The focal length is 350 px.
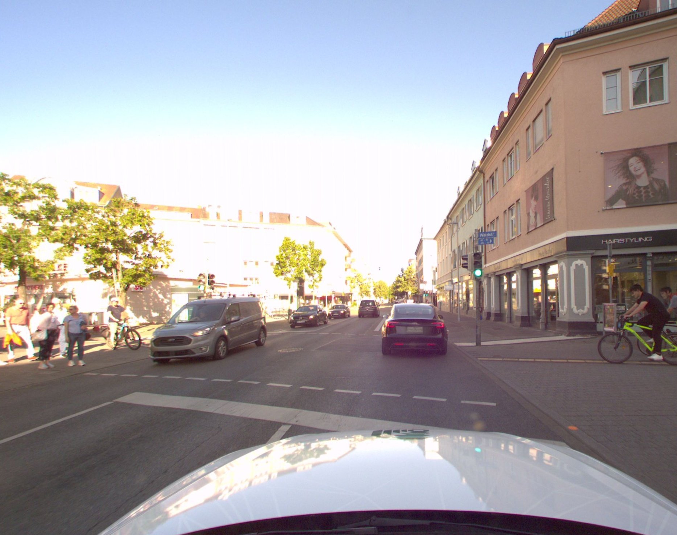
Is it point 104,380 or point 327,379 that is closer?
point 327,379

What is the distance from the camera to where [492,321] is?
2127cm

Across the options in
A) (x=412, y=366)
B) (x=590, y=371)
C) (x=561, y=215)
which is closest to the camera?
(x=590, y=371)

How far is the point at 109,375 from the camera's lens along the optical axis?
9768mm

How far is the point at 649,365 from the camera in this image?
21.0 feet

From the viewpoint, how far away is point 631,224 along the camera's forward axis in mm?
11348

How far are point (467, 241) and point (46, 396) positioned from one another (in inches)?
1149

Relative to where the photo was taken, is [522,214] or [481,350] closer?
[481,350]

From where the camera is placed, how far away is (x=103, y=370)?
10714 millimetres

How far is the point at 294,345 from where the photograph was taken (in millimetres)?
13243

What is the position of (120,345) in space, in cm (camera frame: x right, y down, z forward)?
(-767, 283, 1399)

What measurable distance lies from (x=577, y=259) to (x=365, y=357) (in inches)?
357

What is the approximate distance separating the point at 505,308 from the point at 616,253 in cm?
1079

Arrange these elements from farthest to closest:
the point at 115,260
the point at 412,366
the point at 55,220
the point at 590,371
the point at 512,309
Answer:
the point at 55,220
the point at 115,260
the point at 512,309
the point at 412,366
the point at 590,371

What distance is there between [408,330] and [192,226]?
66.0 meters

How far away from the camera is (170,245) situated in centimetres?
2524

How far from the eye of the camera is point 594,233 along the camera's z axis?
38.9 feet

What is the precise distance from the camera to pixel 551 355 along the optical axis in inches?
325

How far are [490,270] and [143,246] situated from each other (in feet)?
72.4

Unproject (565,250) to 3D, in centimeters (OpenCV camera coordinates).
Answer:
(870, -68, 1235)

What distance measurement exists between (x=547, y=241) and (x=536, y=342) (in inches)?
210

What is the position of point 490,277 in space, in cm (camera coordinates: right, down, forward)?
(1088, 67, 2371)

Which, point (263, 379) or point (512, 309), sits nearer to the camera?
point (263, 379)
